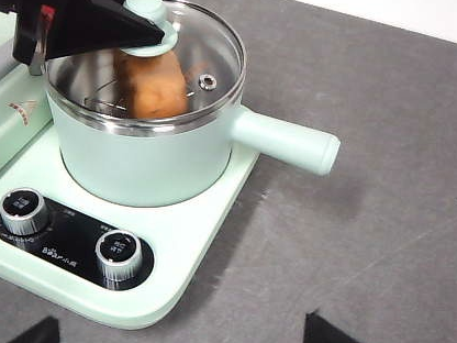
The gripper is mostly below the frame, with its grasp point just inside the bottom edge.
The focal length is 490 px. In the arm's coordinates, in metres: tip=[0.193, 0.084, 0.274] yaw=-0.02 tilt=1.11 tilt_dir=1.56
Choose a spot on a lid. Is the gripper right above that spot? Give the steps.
Lid: at (185, 44)
Going straight down, the gripper lands: below the image
Error right in the image ≈ 0.000 m
Error up in the image ≈ 0.312 m
Image right, in the arm's axes = (cos(yaw), sin(yaw)) = (cos(-0.02), sin(-0.02)) = (1.000, -0.020)
Image up, in the arm's axes = (-sin(yaw), cos(yaw)) = (0.020, 1.000)
Move = error right × image right + error up × image up = 0.000 × (1.000, -0.020) + 0.312 × (0.020, 1.000) = (0.006, 0.312) m
Target = tip + move = (0.193, 0.084) + (0.006, 0.312) = (0.199, 0.396) m
Distance to move = √(0.006² + 0.312²) = 0.312 m
Lined up (within 0.02 m)? 0.312 ≥ 0.02, so no
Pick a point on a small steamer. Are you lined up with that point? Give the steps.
Small steamer: at (146, 154)
Going straight down, the gripper lands: below the image
Error right in the image ≈ -0.028 m
Error up in the image ≈ 0.209 m
Image right, in the arm's axes = (cos(yaw), sin(yaw)) = (cos(-0.02), sin(-0.02)) = (1.000, -0.020)
Image up, in the arm's axes = (-sin(yaw), cos(yaw)) = (0.020, 1.000)
Move = error right × image right + error up × image up = -0.028 × (1.000, -0.020) + 0.209 × (0.020, 1.000) = (-0.024, 0.210) m
Target = tip + move = (0.193, 0.084) + (-0.024, 0.210) = (0.169, 0.294) m
Distance to move = √((-0.024)² + 0.210²) = 0.211 m
Lined up (within 0.02 m)? 0.211 ≥ 0.02, so no
